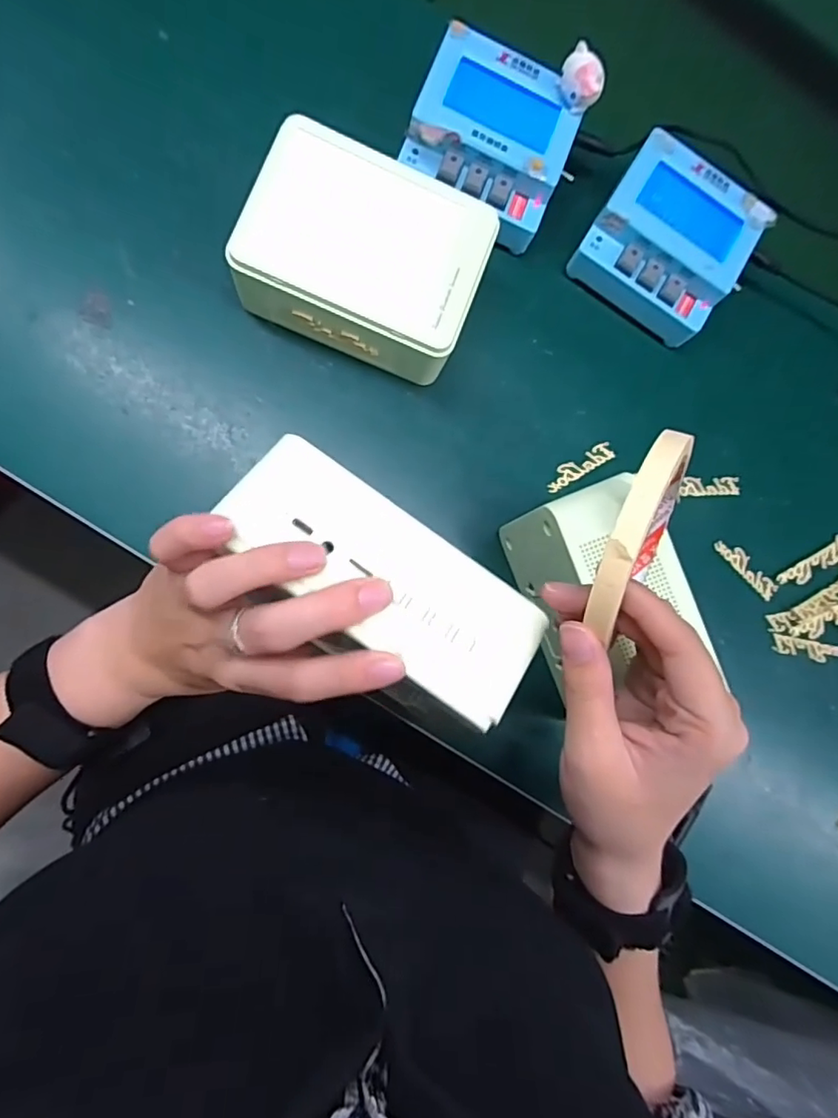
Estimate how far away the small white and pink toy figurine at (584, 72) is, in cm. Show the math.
Opposite edges: (580, 40), (580, 113)
True size ≈ 4.6 cm
Size in pixels = 113 - 40 = 73 px
Focal length ≈ 570 px
Depth = focal length · true size / size in pixels = 570 · 4.6 / 73 = 35.9 cm
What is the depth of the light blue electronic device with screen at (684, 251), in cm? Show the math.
Opposite edges: (720, 170), (622, 312)
True size ≈ 12.1 cm
Size in pixels = √((720 - 622)² + (312 - 170)²) = 173 px
Depth = focal length · true size / size in pixels = 570 · 12.1 / 173 = 39.9 cm
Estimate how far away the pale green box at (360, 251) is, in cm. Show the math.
Opposite edges: (246, 199), (472, 303)
True size ≈ 15.7 cm
Size in pixels = √((472 - 246)² + (303 - 199)²) = 249 px
Depth = focal length · true size / size in pixels = 570 · 15.7 / 249 = 35.9 cm
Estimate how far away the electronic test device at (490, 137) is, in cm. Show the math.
Opposite edges: (453, 21), (521, 253)
True size ≈ 16.2 cm
Size in pixels = √((521 - 453)² + (253 - 21)²) = 242 px
Depth = focal length · true size / size in pixels = 570 · 16.2 / 242 = 38.2 cm
